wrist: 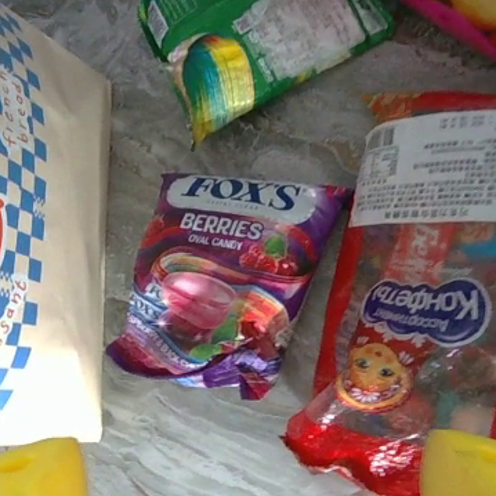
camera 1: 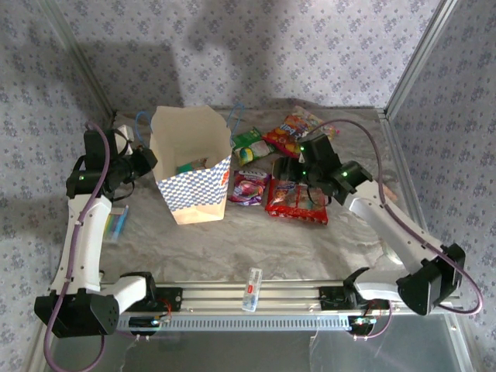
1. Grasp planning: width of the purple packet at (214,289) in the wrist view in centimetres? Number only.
10.6
